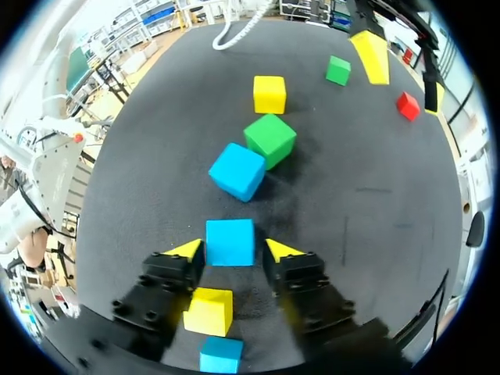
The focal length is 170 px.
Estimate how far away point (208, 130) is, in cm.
16.6
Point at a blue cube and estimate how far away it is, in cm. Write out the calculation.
Position in the image: (230, 240)
Edge pixels: (205, 242), (255, 242)
Size in the image = 255 - 205 = 50 px
True size: about 3.1 cm
Depth = focal length * true size / size in the image = 170 * 3.1 / 50 = 10.5 cm
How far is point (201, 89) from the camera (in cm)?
19.4
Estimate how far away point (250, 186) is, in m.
0.115
